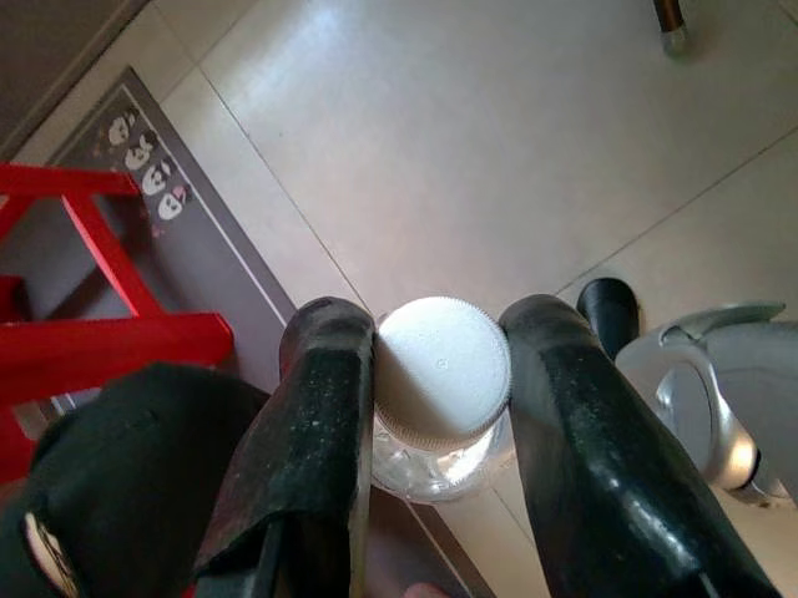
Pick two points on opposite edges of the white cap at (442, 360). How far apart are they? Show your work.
Physical size ≈ 2.7 cm
Edges: (442, 298), (442, 449)
Apparent size = 449 - 298 = 151 px
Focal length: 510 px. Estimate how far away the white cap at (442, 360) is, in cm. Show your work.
Distance = focal length · physical size / apparent size = 510 · 2.7 / 151 = 9.1 cm
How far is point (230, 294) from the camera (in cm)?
77.5
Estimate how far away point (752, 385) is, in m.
0.24
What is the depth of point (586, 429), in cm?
6.1
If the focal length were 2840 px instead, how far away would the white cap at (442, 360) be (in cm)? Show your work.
Distance = focal length · physical size / apparent size = 2840 · 2.7 / 151 = 50.8 cm
